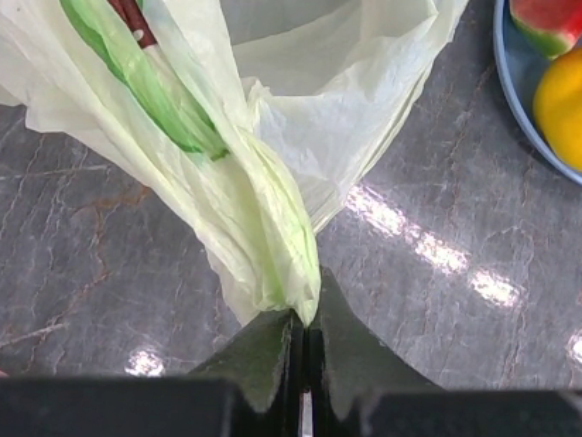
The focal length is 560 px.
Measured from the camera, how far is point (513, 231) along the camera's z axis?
1.083ft

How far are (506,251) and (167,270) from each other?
19.8 centimetres

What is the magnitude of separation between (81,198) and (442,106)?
0.209m

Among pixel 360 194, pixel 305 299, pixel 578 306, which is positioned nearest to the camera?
pixel 305 299

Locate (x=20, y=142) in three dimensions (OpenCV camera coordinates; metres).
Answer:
(-0.137, -0.039, 0.284)

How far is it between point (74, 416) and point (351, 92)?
16.8cm

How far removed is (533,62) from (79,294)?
288 mm

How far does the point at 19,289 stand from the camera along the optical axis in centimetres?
28.1

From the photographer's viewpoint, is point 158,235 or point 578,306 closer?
point 158,235

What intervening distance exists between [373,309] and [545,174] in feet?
0.452

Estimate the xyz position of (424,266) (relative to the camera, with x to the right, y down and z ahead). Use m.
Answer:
(0.078, 0.028, 0.319)

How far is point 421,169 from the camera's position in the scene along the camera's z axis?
32.1cm

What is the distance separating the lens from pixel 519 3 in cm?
29.7

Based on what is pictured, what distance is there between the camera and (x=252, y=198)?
11.9 centimetres

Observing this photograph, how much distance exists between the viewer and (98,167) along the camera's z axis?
0.290 m

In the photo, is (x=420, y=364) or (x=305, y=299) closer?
(x=305, y=299)

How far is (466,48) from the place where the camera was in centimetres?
32.9

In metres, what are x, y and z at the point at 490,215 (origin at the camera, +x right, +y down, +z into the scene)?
(0.120, -0.002, 0.328)

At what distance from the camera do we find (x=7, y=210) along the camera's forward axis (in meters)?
0.282

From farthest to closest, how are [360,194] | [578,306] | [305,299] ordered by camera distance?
[578,306]
[360,194]
[305,299]

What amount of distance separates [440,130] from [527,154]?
2.34 inches

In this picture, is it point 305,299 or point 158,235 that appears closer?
point 305,299

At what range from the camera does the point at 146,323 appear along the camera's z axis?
0.291 m
